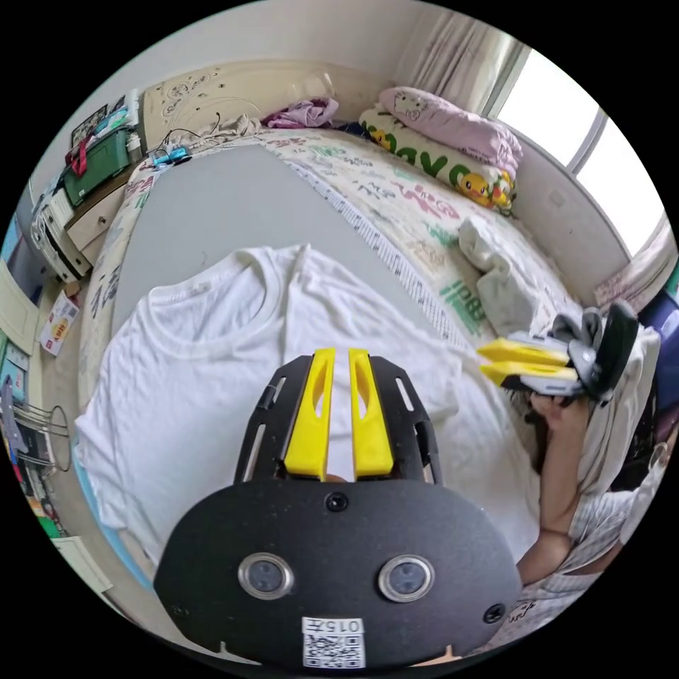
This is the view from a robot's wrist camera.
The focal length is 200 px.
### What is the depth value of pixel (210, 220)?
The depth is 294 mm.

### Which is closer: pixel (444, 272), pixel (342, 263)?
The nearer one is pixel (342, 263).

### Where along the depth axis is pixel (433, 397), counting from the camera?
It's about 231 mm away.

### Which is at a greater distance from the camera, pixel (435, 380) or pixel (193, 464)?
Pixel (435, 380) lies farther out.

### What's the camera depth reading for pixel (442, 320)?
294 mm.

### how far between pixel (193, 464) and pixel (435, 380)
Around 305 mm.

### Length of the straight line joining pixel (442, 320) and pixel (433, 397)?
About 132 mm, straight-line.

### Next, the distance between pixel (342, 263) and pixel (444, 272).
Roughly 213 mm.

